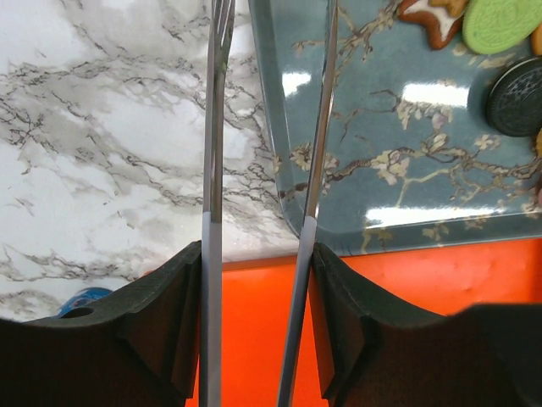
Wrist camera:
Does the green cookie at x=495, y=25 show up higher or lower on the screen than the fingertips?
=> higher
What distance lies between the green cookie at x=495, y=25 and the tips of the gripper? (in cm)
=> 17.7 cm
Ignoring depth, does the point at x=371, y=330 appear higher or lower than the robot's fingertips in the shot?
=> lower
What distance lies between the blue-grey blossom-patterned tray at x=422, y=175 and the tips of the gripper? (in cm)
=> 14.0 cm
